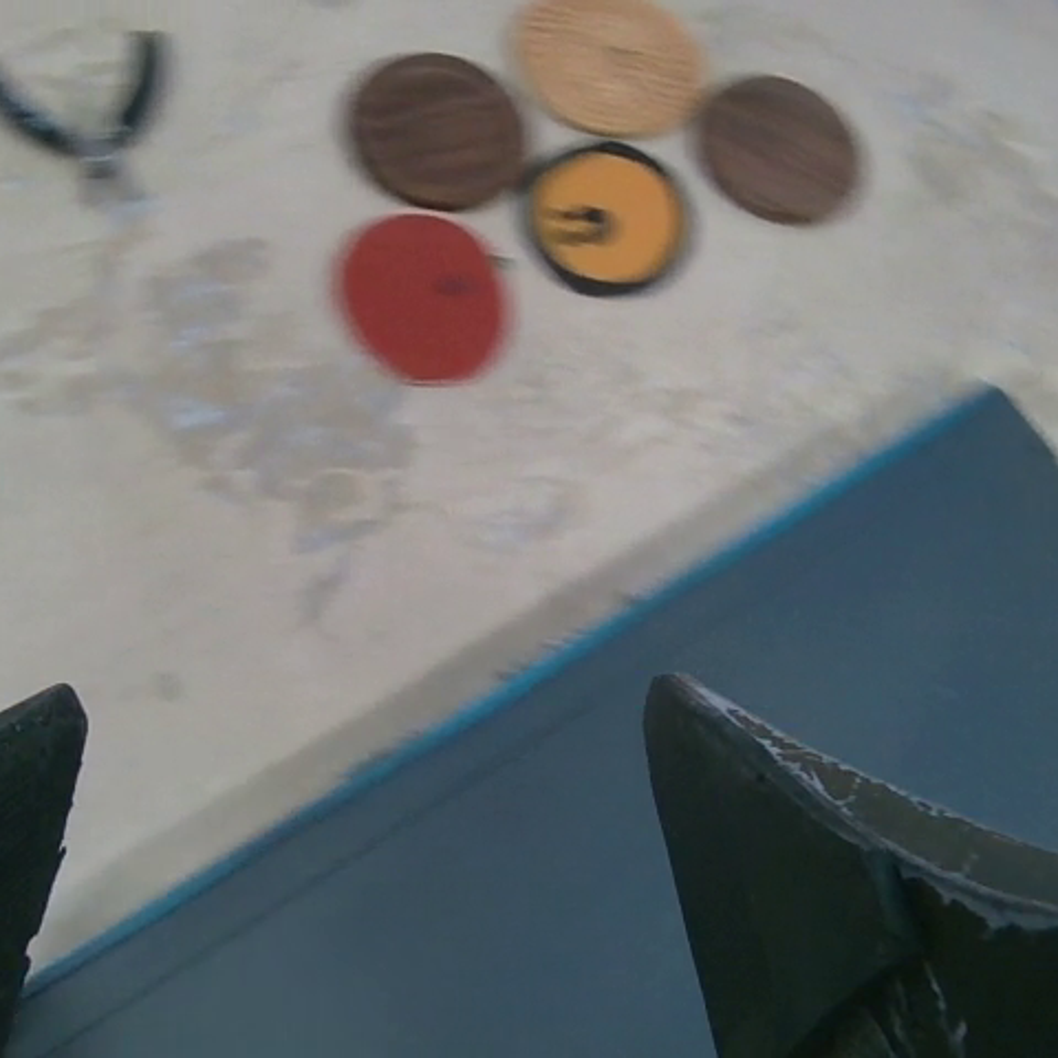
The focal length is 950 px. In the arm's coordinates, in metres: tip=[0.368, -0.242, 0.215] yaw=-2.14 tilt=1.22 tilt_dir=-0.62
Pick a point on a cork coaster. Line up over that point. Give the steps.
Cork coaster: pixel (609, 56)
Going straight down, the gripper lands at: (318, 811)
Error right in the image ≈ 0.129 m
Error up in the image ≈ 0.371 m
Image right, in the arm's axes = (cos(yaw), sin(yaw)) = (cos(-2.14), sin(-2.14)) = (-0.539, -0.842)
Image up, in the arm's axes = (-sin(yaw), cos(yaw)) = (0.842, -0.539)
Move = error right · image right + error up · image up = 0.129 · (-0.539, -0.842) + 0.371 · (0.842, -0.539) = (0.243, -0.309) m
Target = tip + move = (0.368, -0.242) + (0.243, -0.309) = (0.611, -0.551) m
Distance to move = √(0.243² + (-0.309)²) = 0.393 m
Lined up already (within 0.02 m)? 0.393 ≥ 0.02, so no
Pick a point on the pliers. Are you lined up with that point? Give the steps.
Pliers: pixel (98, 144)
Going straight down, the gripper lands at: (318, 811)
Error right in the image ≈ -0.107 m
Error up in the image ≈ 0.276 m
Image right, in the arm's axes = (cos(yaw), sin(yaw)) = (cos(-2.14), sin(-2.14)) = (-0.539, -0.842)
Image up, in the arm's axes = (-sin(yaw), cos(yaw)) = (0.842, -0.539)
Move = error right · image right + error up · image up = -0.107 · (-0.539, -0.842) + 0.276 · (0.842, -0.539) = (0.290, -0.059) m
Target = tip + move = (0.368, -0.242) + (0.290, -0.059) = (0.658, -0.301) m
Distance to move = √(0.290² + (-0.059)²) = 0.296 m
Lined up (within 0.02 m)? 0.296 ≥ 0.02, so no
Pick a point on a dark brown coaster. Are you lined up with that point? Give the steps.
Dark brown coaster: pixel (435, 122)
Going straight down, the gripper lands at: (318, 811)
Error right in the image ≈ 0.041 m
Error up in the image ≈ 0.315 m
Image right, in the arm's axes = (cos(yaw), sin(yaw)) = (cos(-2.14), sin(-2.14)) = (-0.539, -0.842)
Image up, in the arm's axes = (-sin(yaw), cos(yaw)) = (0.842, -0.539)
Move = error right · image right + error up · image up = 0.041 · (-0.539, -0.842) + 0.315 · (0.842, -0.539) = (0.243, -0.204) m
Target = tip + move = (0.368, -0.242) + (0.243, -0.204) = (0.611, -0.446) m
Distance to move = √(0.243² + (-0.204)²) = 0.317 m
Lined up (within 0.02 m)? 0.317 ≥ 0.02, so no
